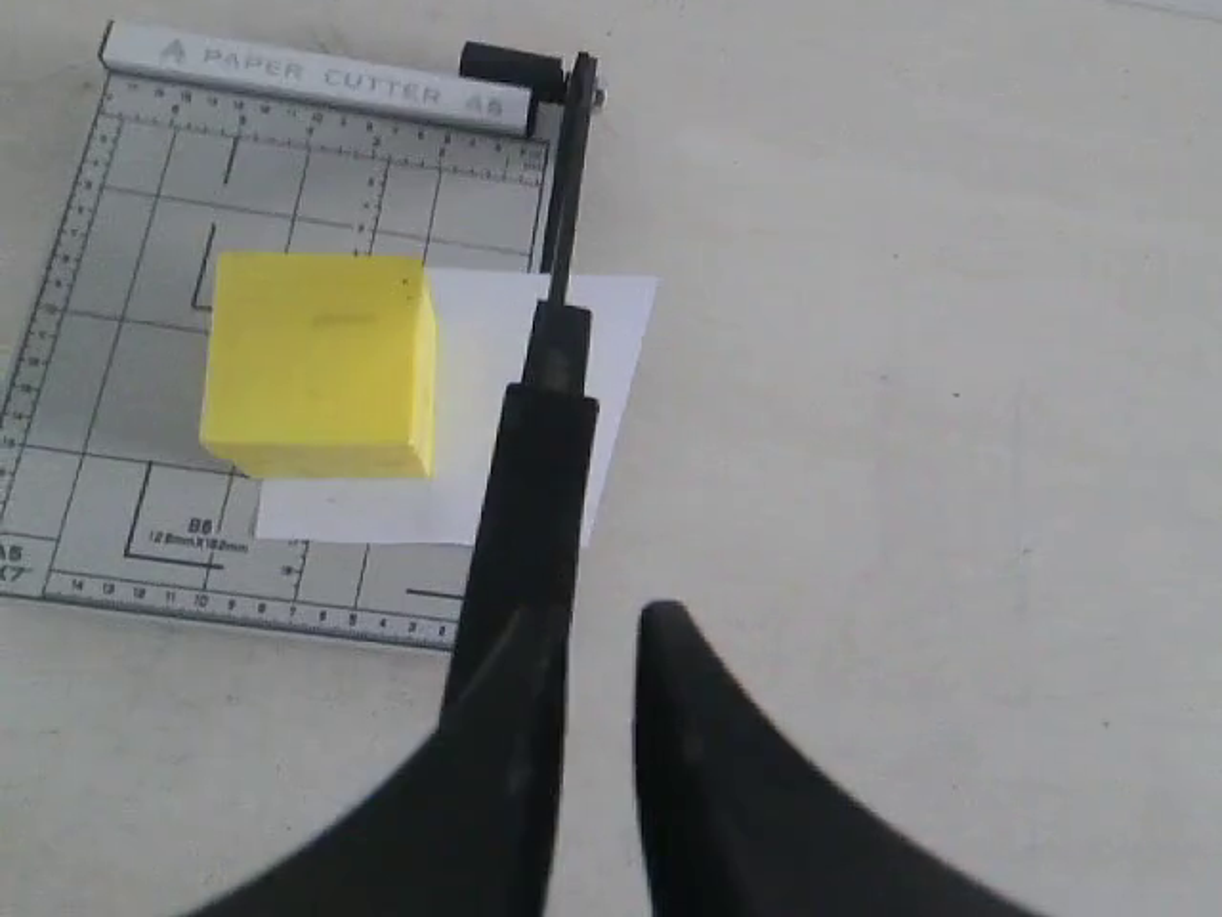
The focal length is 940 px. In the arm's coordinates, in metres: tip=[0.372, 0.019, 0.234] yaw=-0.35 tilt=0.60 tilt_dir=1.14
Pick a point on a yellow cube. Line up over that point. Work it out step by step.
Yellow cube: at (321, 363)
Going straight down, the gripper lands at: (554, 659)
Offset right in the picture: about -0.074 m
Offset up in the picture: about 0.083 m
Picture right, in the arm's axes = (cos(yaw), sin(yaw)) = (cos(-0.35), sin(-0.35)) = (0.939, -0.343)
Picture up, in the arm's axes = (-sin(yaw), cos(yaw)) = (0.343, 0.939)
Move = offset right * picture right + offset up * picture up = -0.074 * (0.939, -0.343) + 0.083 * (0.343, 0.939) = (-0.041, 0.103) m
Goal = tip + move = (0.372, 0.019) + (-0.041, 0.103) = (0.331, 0.122) m
Length of the move = sqrt((-0.041)^2 + 0.103^2) = 0.111 m
Already lined up (within 0.02 m)? 0.111 >= 0.02, so no
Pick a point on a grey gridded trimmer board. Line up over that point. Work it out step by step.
Grey gridded trimmer board: at (115, 249)
Going straight down, the gripper lands at: (554, 659)
Offset right in the picture: about -0.166 m
Offset up in the picture: about 0.142 m
Picture right, in the arm's axes = (cos(yaw), sin(yaw)) = (cos(-0.35), sin(-0.35)) = (0.939, -0.343)
Picture up, in the arm's axes = (-sin(yaw), cos(yaw)) = (0.343, 0.939)
Move = offset right * picture right + offset up * picture up = -0.166 * (0.939, -0.343) + 0.142 * (0.343, 0.939) = (-0.107, 0.190) m
Goal = tip + move = (0.372, 0.019) + (-0.107, 0.190) = (0.265, 0.209) m
Length of the move = sqrt((-0.107)^2 + 0.190^2) = 0.218 m
Already lined up (within 0.02 m)? 0.218 >= 0.02, so no
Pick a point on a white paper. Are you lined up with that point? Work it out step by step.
White paper: at (478, 421)
Going straight down, the gripper lands at: (554, 659)
Offset right in the picture: about -0.031 m
Offset up in the picture: about 0.082 m
Picture right, in the arm's axes = (cos(yaw), sin(yaw)) = (cos(-0.35), sin(-0.35)) = (0.939, -0.343)
Picture up, in the arm's axes = (-sin(yaw), cos(yaw)) = (0.343, 0.939)
Move = offset right * picture right + offset up * picture up = -0.031 * (0.939, -0.343) + 0.082 * (0.343, 0.939) = (-0.001, 0.088) m
Goal = tip + move = (0.372, 0.019) + (-0.001, 0.088) = (0.371, 0.107) m
Length of the move = sqrt((-0.001)^2 + 0.088^2) = 0.088 m
Lined up (within 0.02 m)? 0.088 >= 0.02, so no
